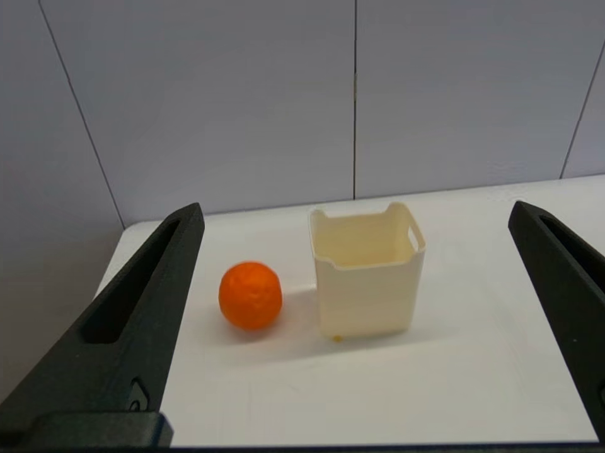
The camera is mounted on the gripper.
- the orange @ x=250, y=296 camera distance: 0.456 meters.
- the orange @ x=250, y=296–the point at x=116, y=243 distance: 0.381 meters.
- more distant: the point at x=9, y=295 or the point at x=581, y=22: The point at x=9, y=295.
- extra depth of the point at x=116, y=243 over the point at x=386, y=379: 0.306 meters.
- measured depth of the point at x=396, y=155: 0.687 meters.
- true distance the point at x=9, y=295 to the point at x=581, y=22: 1.061 meters.
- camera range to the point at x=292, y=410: 0.402 meters.
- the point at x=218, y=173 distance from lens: 0.676 meters.
